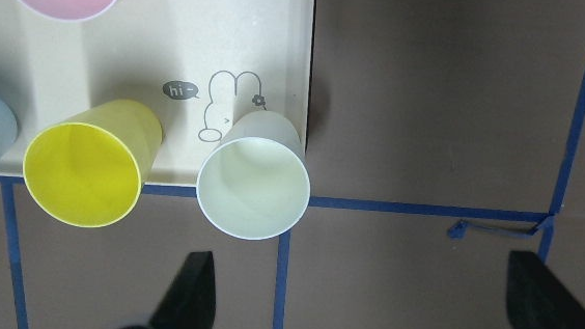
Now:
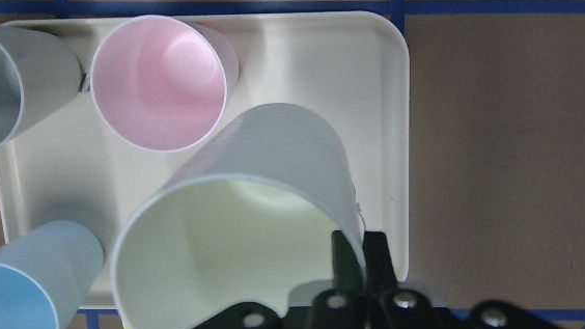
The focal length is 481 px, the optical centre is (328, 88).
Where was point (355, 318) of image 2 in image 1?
on the gripper
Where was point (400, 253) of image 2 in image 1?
[298, 146]
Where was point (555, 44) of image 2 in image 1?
out of view
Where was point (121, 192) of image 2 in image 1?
[37, 70]
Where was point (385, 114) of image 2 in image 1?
[291, 17]
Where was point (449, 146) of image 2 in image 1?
[349, 53]
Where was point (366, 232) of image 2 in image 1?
on the gripper
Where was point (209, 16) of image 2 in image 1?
out of view
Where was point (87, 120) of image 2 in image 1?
out of view
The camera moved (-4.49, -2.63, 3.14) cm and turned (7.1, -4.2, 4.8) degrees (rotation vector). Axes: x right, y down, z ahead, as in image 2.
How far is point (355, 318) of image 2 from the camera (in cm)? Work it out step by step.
Same point in image 1: it moves with the camera, so can't triangulate
Estimated depth ≈ 10.7 cm
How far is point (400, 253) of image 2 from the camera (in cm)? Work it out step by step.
Same point in image 1: (298, 146)
Lens distortion: small
With the camera's turn undone = (298, 146) rotated by (-7.1, 4.2, -4.8) degrees = (341, 208)
Disparity in x = 341 - 400 = -59 px
Pixels from centre = 341 - 328 = 13 px
Depth = (focal length × move right - pixels from centre × move ahead) / disparity = (481 × (-4.49) - 13 × 3.14) / (-59) = (-2159.69 - 40.82) / (-59) = -2200.51 / (-59) = 37.3 cm
